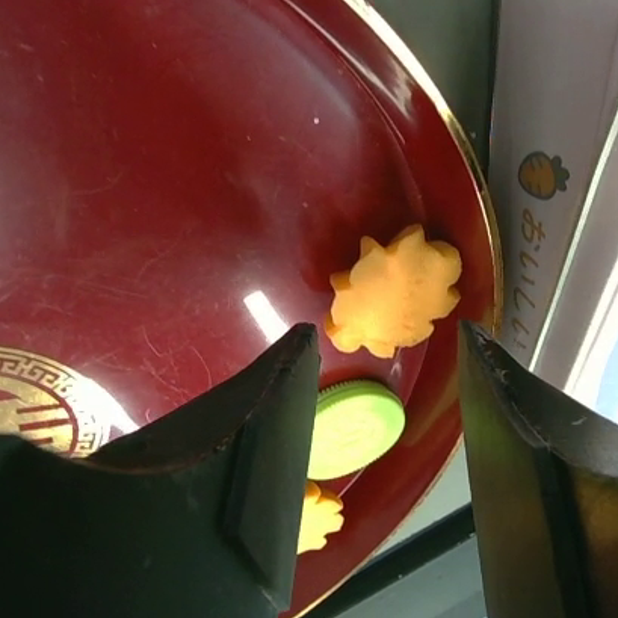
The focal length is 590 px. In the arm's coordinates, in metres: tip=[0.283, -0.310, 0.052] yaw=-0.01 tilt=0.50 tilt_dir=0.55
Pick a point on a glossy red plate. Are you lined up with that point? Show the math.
Glossy red plate: at (157, 124)
Where the gripper would land: (351, 285)
Error right in the picture: about -0.041 m
Error up in the picture: about 0.052 m
Picture right, in the arm's axes = (cos(yaw), sin(yaw)) = (cos(-0.01), sin(-0.01)) = (1.000, -0.010)
Picture up, in the arm's axes = (-sin(yaw), cos(yaw)) = (0.010, 1.000)
Move = error right * picture right + error up * picture up = -0.041 * (1.000, -0.010) + 0.052 * (0.010, 1.000) = (-0.040, 0.052) m
New position = tip + move = (0.283, -0.310) + (-0.040, 0.052) = (0.243, -0.258) m
Distance to move = sqrt((-0.040)^2 + 0.052^2) = 0.066 m
Lined up (within 0.02 m)? 0.066 >= 0.02, so no
